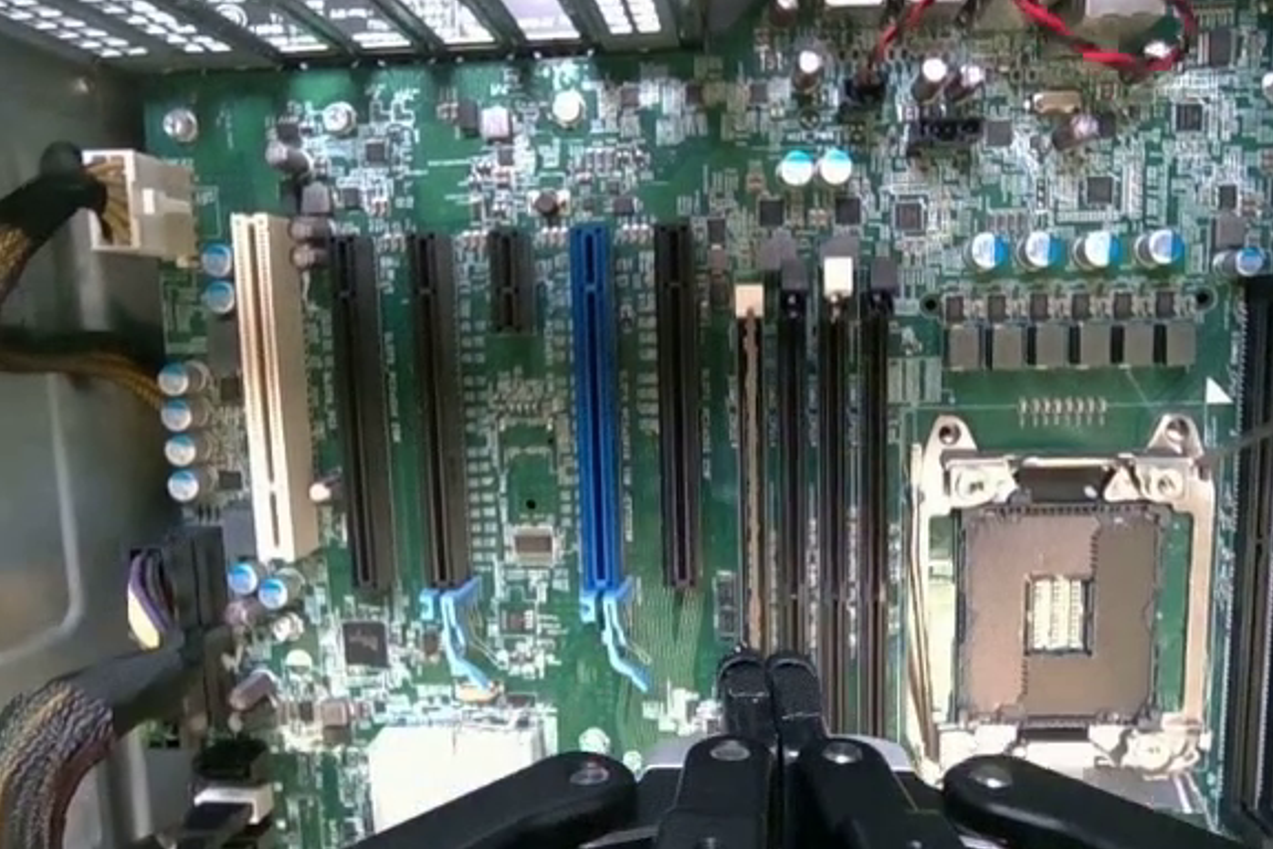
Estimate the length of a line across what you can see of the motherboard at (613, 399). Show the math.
Real size ≈ 27.1 cm
Edges: (166, 420), (1247, 371)
Size in the image = √((1247 − 166)² + (420 − 371)²) = 1082 px
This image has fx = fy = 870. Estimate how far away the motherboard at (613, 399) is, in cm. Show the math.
Depth = focal length × real size ÷ size in the image = 870 × 27.1 ÷ 1082 = 21.8 cm
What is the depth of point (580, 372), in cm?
21.6
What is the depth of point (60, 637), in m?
0.20
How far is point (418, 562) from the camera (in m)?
0.23
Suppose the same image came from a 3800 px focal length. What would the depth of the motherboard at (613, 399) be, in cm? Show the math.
Depth = focal length × real size ÷ size in the image = 3800 × 27.1 ÷ 1082 = 95.2 cm
